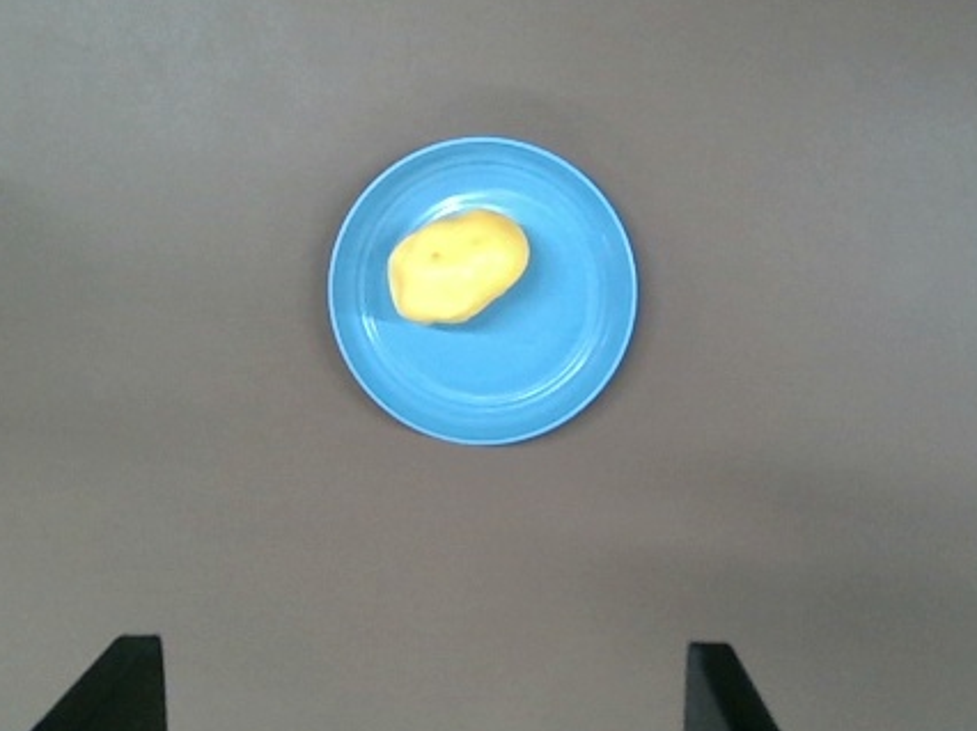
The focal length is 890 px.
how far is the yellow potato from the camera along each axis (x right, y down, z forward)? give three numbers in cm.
(-2.1, -4.5, 54.2)
